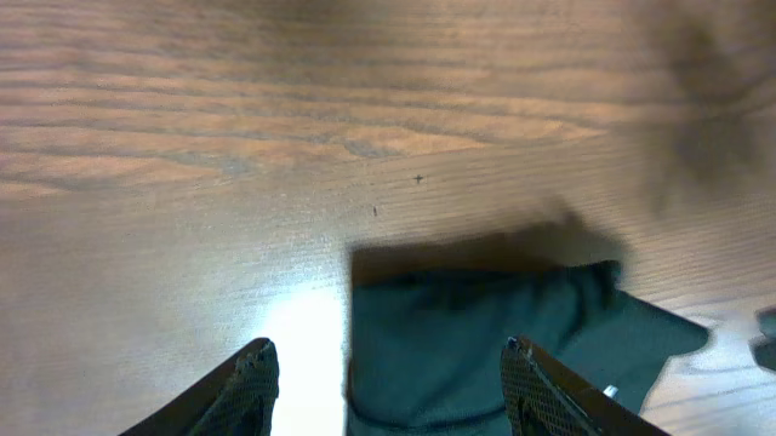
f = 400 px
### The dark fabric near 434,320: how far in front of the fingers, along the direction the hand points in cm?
11.4

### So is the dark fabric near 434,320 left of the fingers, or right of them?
right

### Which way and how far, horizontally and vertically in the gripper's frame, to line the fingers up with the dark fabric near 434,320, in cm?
right 2.7, down 8.6

